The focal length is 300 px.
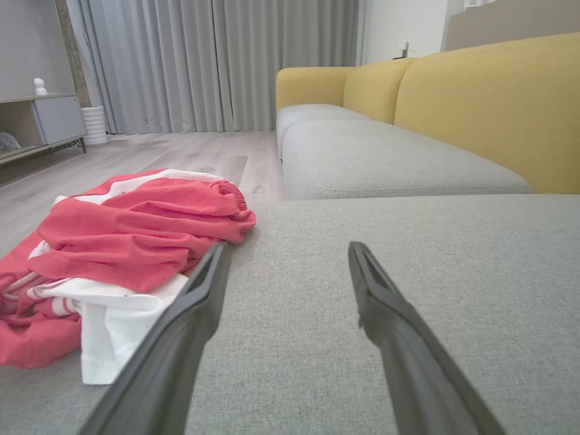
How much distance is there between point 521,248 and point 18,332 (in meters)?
0.456

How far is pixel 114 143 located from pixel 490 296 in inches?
141.13

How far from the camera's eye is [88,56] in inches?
128.03

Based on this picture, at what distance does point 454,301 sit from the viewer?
24.2cm

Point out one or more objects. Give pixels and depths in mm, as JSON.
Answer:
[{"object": "garment", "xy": [132, 242], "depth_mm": 229}]

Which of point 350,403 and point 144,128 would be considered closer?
point 350,403

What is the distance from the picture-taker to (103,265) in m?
0.225

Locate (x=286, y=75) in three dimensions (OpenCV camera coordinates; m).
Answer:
(-0.031, -1.291, 2.735)

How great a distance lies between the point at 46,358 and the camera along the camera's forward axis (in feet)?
0.611

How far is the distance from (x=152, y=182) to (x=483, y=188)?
2.253 feet

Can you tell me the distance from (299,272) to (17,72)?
3.178 metres

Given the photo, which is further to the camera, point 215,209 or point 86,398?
point 215,209

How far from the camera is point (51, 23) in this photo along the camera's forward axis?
8.650 ft

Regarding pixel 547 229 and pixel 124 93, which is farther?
pixel 124 93

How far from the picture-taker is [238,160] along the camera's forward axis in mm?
2310

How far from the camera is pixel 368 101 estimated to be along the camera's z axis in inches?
81.08

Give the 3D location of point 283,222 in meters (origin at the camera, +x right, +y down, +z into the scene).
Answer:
(-0.009, 0.007, 0.392)

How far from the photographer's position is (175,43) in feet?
10.906
